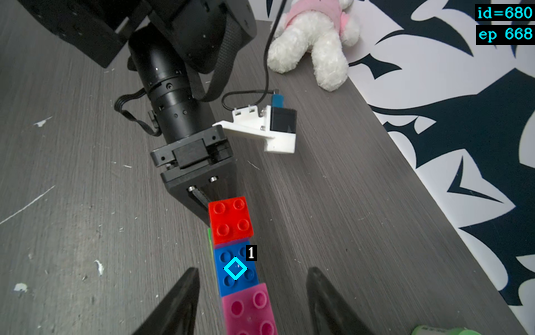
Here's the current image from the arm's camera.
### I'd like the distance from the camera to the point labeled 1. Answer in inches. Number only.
5.8

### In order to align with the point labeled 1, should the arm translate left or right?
left

